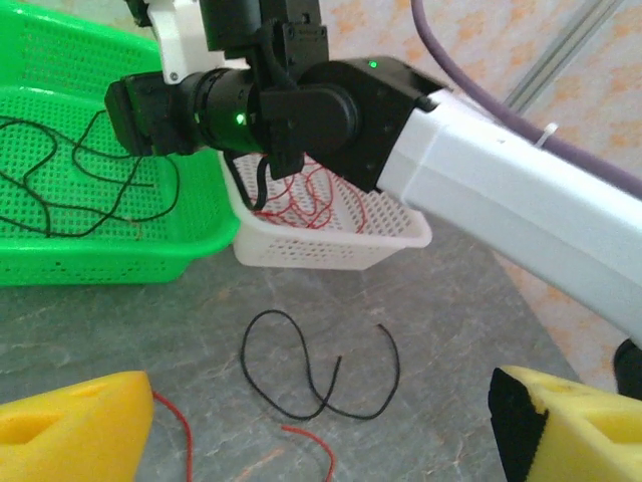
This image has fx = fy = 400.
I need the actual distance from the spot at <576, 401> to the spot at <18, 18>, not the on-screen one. 0.617 meters
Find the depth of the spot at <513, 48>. 0.718 meters
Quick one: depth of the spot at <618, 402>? 0.071 meters
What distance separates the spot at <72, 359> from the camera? 0.323 meters
